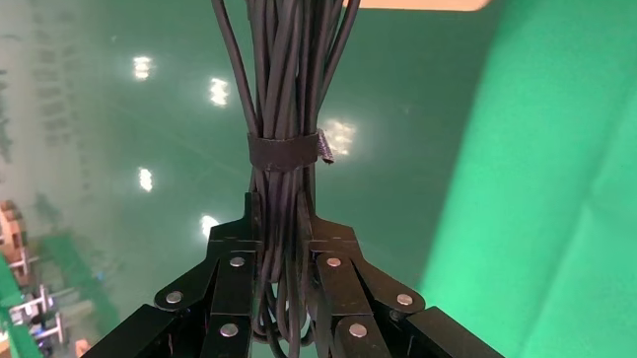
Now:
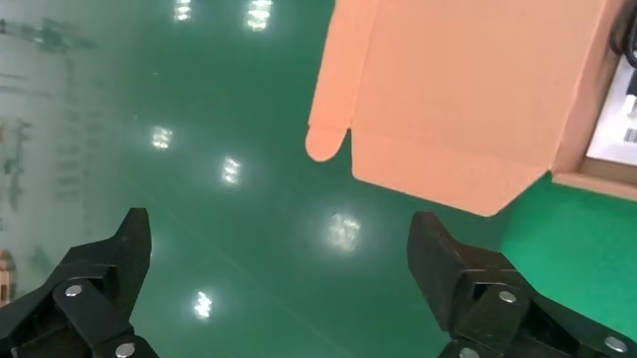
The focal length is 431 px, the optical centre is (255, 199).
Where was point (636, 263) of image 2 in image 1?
[618, 32]
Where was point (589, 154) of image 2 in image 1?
out of view
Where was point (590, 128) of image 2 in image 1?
out of view
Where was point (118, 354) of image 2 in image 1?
on the gripper
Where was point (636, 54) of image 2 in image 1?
out of view
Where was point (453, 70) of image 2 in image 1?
out of view
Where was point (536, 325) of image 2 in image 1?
on the gripper
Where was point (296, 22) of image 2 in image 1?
out of view
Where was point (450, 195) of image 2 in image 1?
out of view
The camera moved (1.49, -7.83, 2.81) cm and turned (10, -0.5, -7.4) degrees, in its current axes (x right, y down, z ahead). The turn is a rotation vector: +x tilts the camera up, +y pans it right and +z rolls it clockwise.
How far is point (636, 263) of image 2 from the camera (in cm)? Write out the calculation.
In image 1: (618, 32)
Lens distortion: small
With the camera's turn undone = (618, 32) rotated by (-10, 0.5, 7.4) degrees = (623, 158)
Disparity in y = 158 - 263 = -105 px
Pixels from centre = 158 - 199 = -41 px
Depth = (focal length * move down - pixels from centre * move ahead) / disparity = (431 * (-7.83) - (-41) * 2.81) / (-105) = (-3374.73 - (-115.21)) / (-105) = -3259.52 / (-105) = 31.0 cm
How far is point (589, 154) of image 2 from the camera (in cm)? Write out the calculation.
In image 1: out of view, so can't triangulate
Estimated depth: about 32.2 cm
